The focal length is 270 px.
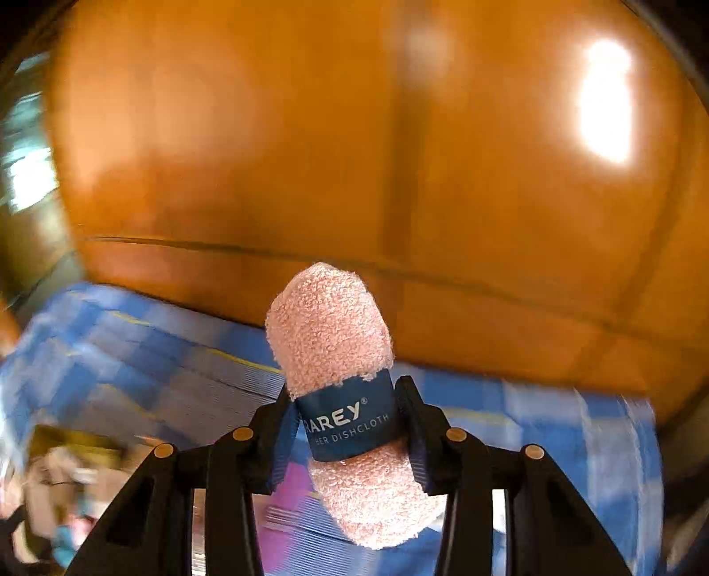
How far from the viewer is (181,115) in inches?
9.62

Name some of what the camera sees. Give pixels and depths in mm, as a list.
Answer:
- bed [133, 354]: 397 mm
- pink dishcloth [330, 336]: 98 mm

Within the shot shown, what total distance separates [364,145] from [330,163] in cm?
4.3

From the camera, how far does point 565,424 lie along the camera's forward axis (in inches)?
12.52

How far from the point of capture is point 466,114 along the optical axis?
0.193 metres

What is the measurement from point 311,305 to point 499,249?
268 millimetres

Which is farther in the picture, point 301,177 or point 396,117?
point 301,177

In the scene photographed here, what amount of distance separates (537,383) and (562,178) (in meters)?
0.347

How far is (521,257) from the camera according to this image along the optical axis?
27.4cm

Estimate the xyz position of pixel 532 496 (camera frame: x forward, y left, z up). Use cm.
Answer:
(4.6, -4.8, -4.9)

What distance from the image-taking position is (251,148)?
268 mm

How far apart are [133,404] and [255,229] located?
350mm

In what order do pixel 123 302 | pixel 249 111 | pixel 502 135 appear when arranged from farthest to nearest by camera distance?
pixel 123 302 > pixel 249 111 > pixel 502 135

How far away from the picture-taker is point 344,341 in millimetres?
98

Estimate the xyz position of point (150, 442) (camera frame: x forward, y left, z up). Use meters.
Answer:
(0.285, 0.289, -0.194)

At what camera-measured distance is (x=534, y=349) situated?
0.356 m

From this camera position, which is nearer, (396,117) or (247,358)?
(396,117)

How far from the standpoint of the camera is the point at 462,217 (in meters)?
0.268
